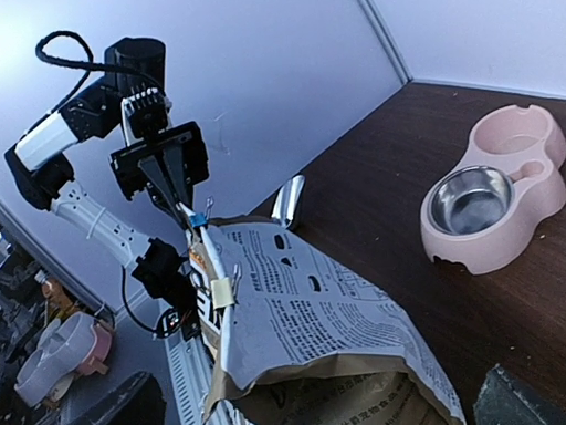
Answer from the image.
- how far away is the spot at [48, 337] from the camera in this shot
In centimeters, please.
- about 79.7cm
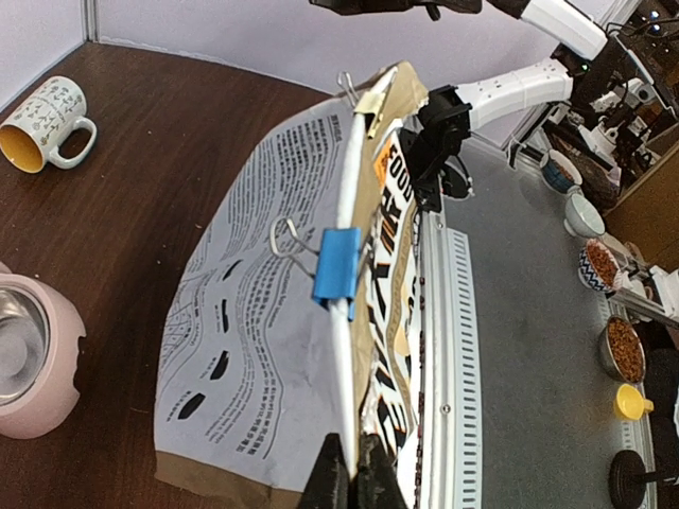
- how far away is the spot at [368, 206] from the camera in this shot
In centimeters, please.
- about 14.2cm
